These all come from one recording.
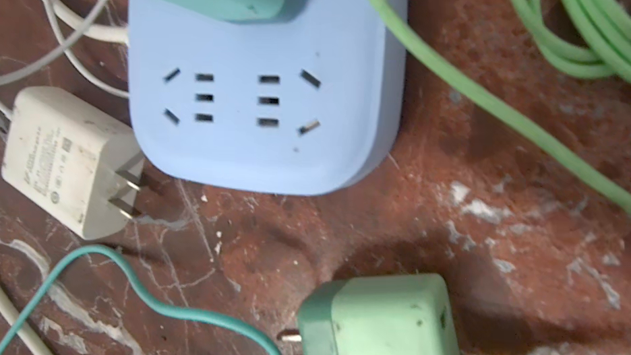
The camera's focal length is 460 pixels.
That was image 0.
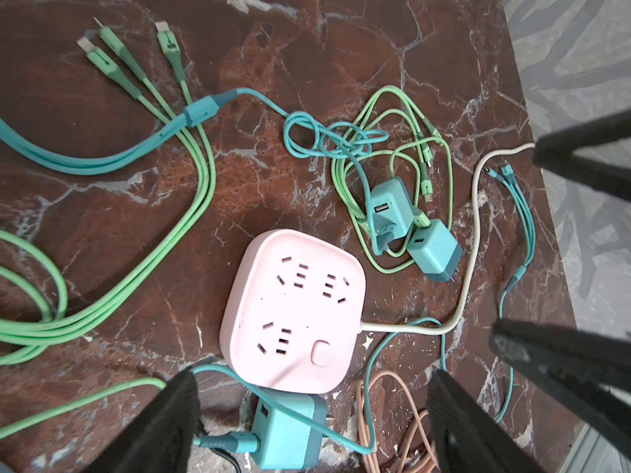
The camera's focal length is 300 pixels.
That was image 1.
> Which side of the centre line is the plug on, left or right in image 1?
right
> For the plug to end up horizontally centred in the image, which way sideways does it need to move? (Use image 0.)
right
